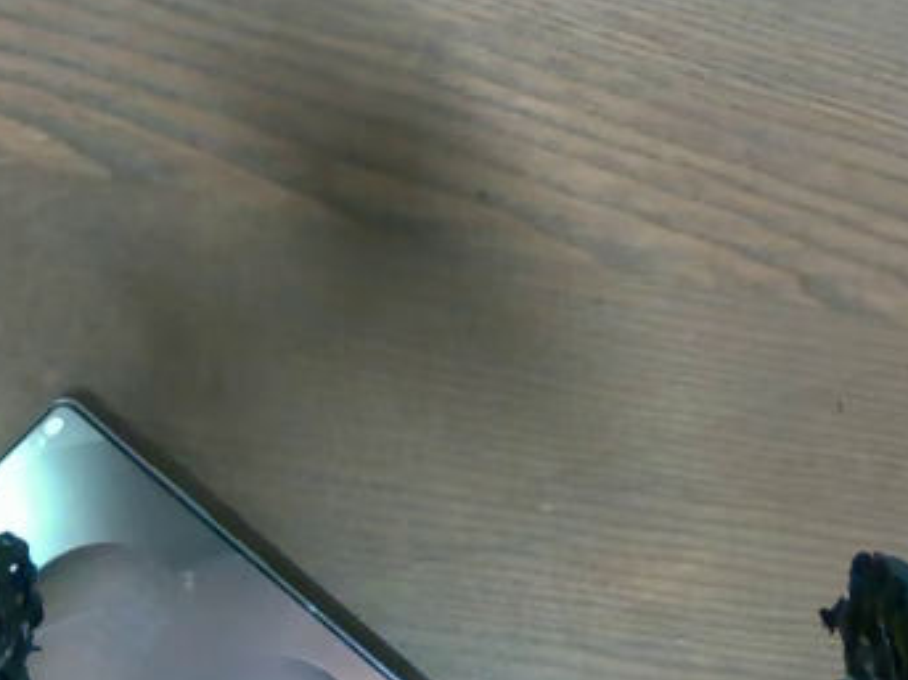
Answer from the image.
- The phone sideways from the fingers: how far? Answer in cm.
- About 6.6 cm left.
- What's the depth of the phone in this frame? Answer in cm.
- The phone sits about 22.6 cm away.
- Which way, up or down in the wrist camera picture, should the jaws move so they point straight at the phone?
- Shift down.
